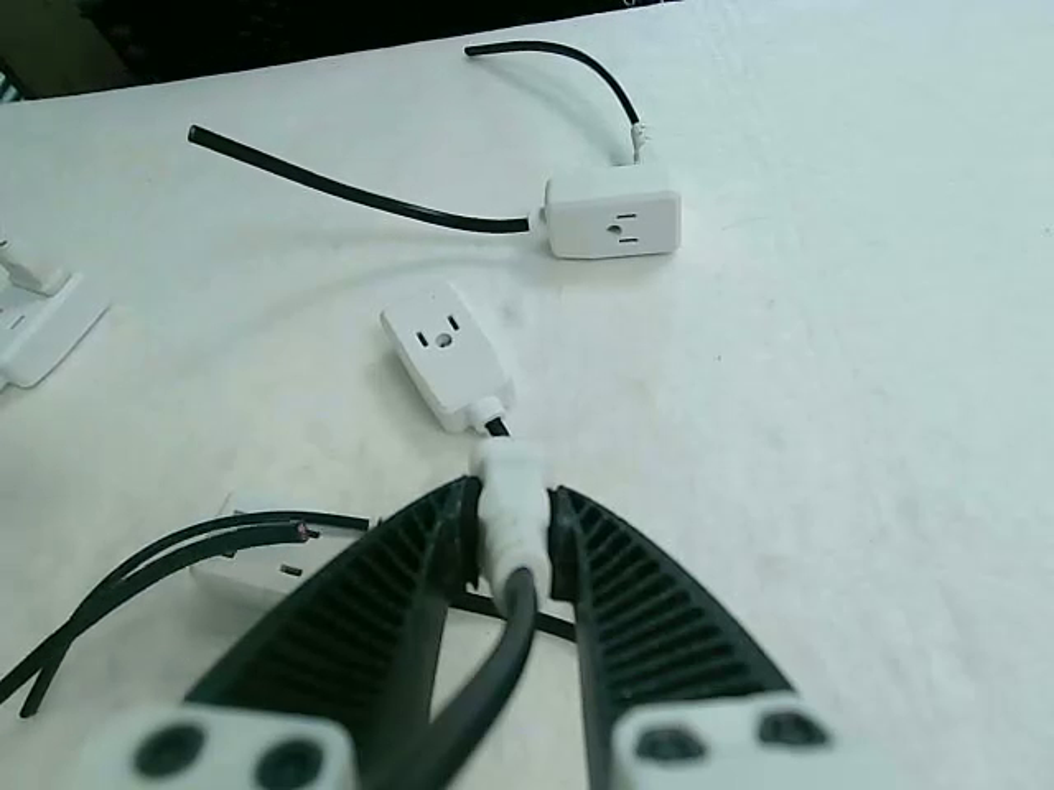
From the image, the width of the white outlet socket is estimated at 3.0 cm.
The camera sees the white outlet socket at a depth of 25.1 cm.
